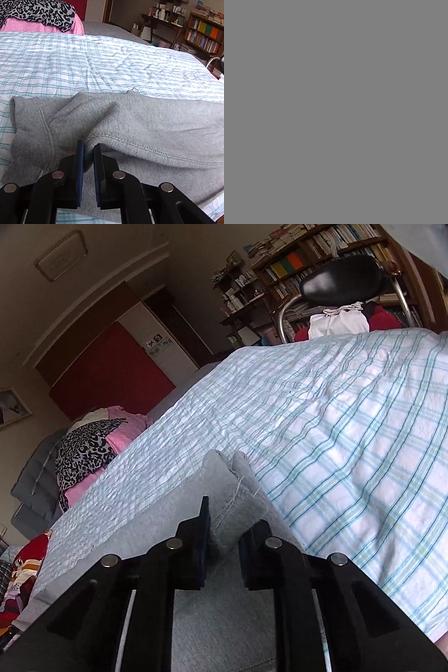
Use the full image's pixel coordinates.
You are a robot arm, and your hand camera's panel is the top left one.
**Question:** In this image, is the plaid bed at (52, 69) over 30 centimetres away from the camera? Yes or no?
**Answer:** yes

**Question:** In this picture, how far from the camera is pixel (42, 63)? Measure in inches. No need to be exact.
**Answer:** 17 inches

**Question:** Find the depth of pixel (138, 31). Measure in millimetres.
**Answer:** 3486 millimetres

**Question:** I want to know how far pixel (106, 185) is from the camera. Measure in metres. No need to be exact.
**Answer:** 0.07 metres

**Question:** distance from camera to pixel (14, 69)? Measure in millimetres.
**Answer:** 352 millimetres

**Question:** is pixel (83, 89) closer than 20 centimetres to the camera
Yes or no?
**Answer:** no

